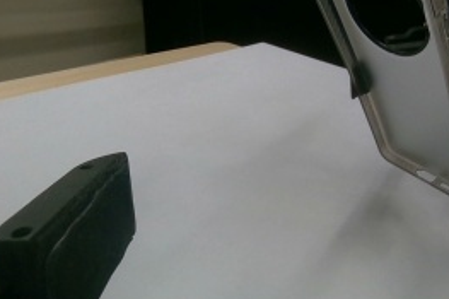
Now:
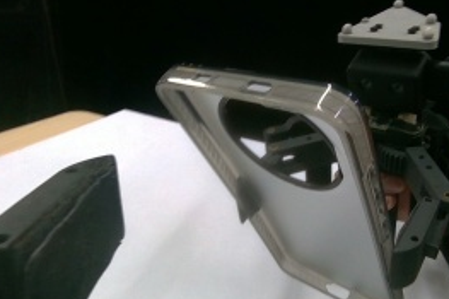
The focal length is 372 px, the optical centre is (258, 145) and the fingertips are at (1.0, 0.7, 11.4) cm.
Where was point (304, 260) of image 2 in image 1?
[402, 150]
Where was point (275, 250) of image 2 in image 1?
[379, 138]
